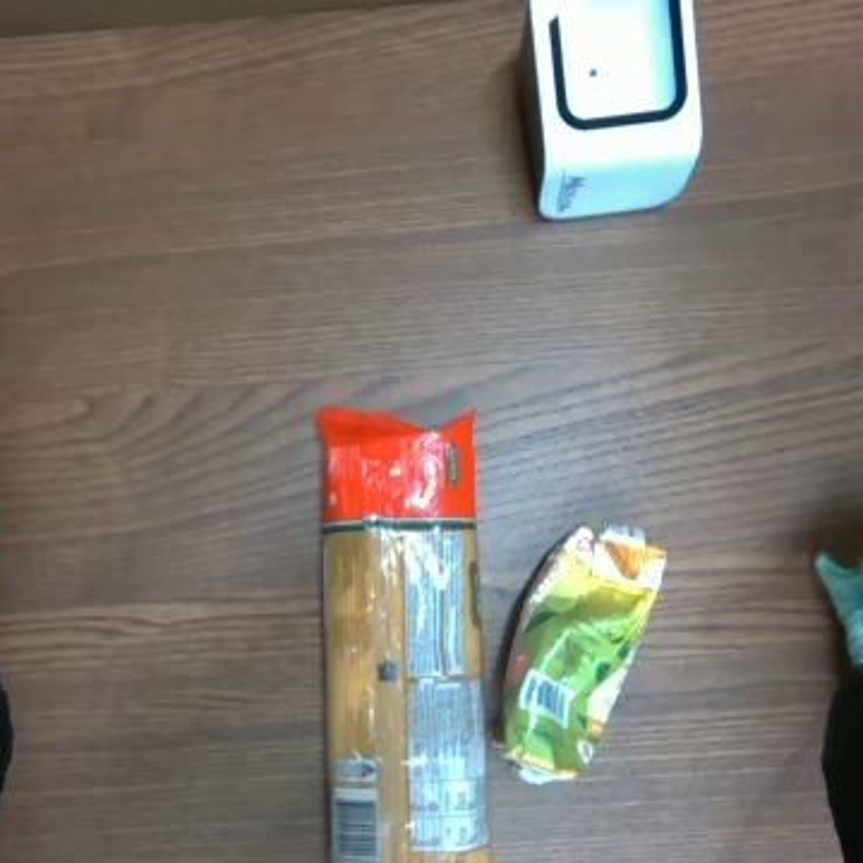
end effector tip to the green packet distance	327 mm
